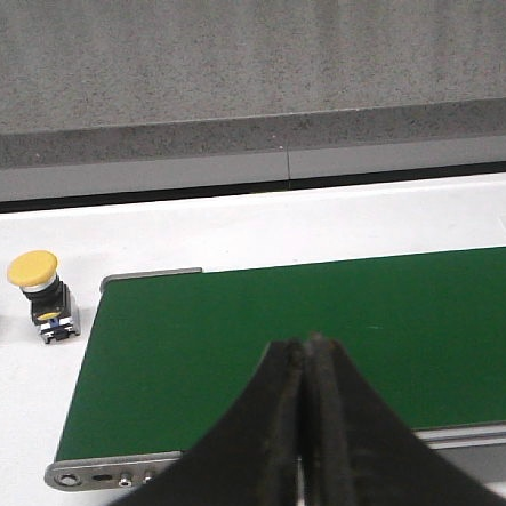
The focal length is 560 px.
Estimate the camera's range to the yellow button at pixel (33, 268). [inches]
17.4 in
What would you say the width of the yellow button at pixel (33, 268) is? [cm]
3.6 cm
